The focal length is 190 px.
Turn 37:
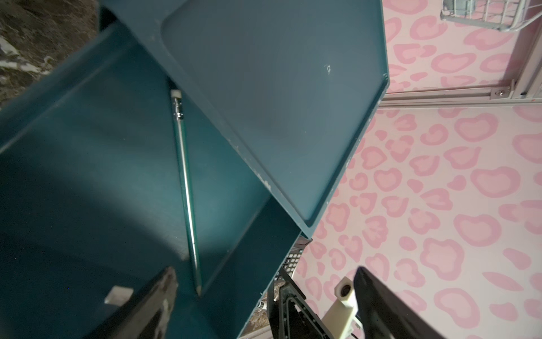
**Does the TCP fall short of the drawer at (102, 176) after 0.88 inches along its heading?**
yes

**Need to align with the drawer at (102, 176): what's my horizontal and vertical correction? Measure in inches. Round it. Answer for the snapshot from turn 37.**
4 inches to the left and 1 inch up

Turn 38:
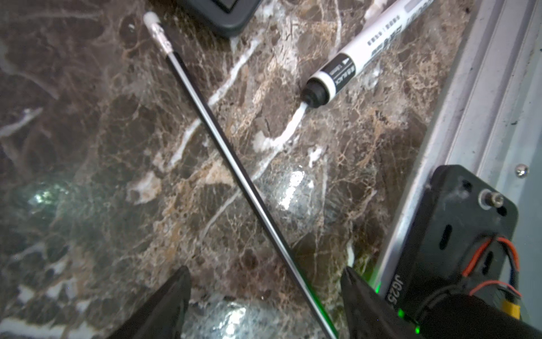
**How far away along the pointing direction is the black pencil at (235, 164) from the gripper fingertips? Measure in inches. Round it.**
1 inch

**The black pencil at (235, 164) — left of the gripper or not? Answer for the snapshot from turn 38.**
yes

